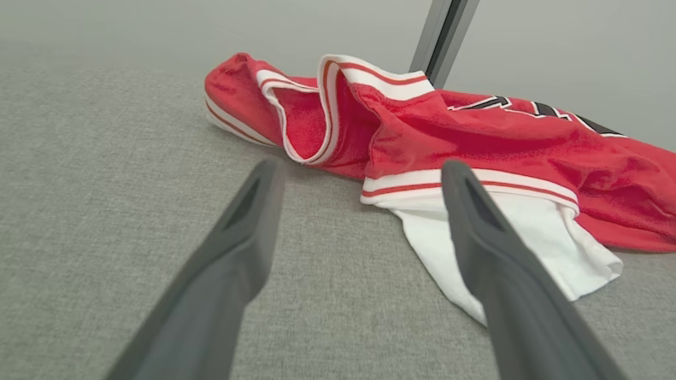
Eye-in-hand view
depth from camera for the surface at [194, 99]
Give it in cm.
32.6
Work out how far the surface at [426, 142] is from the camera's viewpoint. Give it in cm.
25.2
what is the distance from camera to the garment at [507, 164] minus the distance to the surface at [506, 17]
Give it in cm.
-33.9
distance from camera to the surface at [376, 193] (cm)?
24.5
